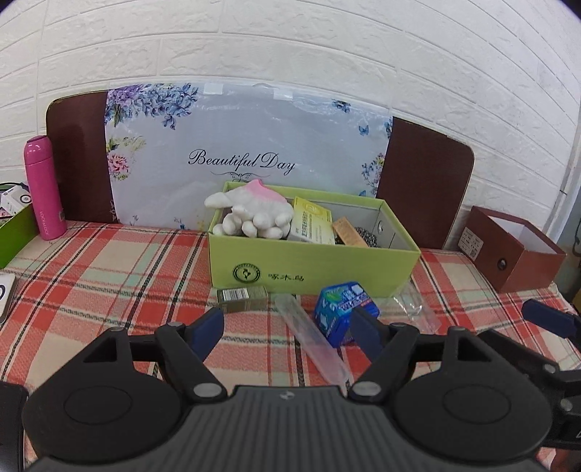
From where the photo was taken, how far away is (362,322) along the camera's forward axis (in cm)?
12.3

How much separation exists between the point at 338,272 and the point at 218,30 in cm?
41.1

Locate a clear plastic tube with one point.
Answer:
(312, 337)

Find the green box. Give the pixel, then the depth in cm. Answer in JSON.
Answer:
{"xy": [309, 272], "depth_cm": 34.2}

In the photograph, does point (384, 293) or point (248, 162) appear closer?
point (384, 293)

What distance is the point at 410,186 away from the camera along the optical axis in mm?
460

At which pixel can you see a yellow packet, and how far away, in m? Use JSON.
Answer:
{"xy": [312, 225], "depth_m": 0.377}

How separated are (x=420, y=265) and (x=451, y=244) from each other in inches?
7.13

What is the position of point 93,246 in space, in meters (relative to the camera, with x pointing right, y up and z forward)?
(-0.330, -0.001, 0.375)

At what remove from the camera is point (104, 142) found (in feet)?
1.193

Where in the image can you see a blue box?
(345,309)

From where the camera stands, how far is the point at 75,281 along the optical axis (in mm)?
303

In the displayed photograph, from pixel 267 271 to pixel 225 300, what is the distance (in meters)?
0.064

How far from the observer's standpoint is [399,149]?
0.420 meters

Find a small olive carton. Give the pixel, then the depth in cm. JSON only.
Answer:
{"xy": [242, 298], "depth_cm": 31.5}

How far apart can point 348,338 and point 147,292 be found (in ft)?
0.856

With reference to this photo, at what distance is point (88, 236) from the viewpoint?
396 mm

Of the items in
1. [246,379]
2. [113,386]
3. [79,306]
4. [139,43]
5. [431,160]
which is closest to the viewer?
[113,386]

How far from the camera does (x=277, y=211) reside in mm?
348

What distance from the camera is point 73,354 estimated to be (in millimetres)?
218

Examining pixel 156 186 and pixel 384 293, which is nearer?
pixel 384 293

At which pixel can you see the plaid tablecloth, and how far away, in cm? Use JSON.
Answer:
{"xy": [108, 275], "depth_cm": 33.0}

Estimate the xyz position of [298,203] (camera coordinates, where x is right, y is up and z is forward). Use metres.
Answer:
(0.018, 0.065, 0.417)
